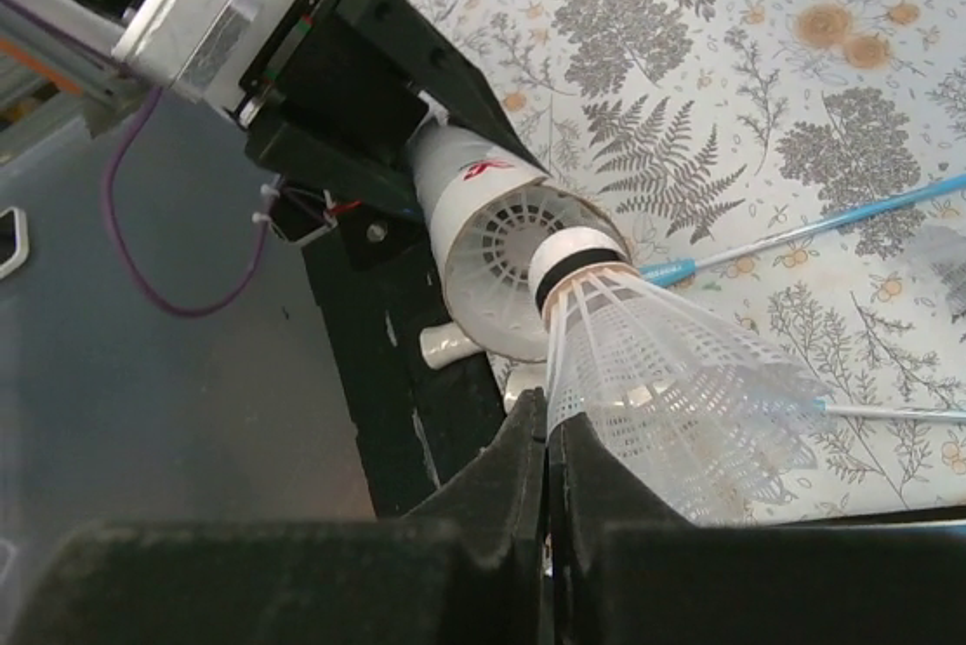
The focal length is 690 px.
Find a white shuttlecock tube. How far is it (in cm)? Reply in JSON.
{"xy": [492, 206], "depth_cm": 22.4}
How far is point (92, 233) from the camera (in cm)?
71.9
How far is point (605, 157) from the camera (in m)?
0.536
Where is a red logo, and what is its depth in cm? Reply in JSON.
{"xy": [476, 167], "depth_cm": 25.2}
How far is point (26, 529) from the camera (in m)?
0.622
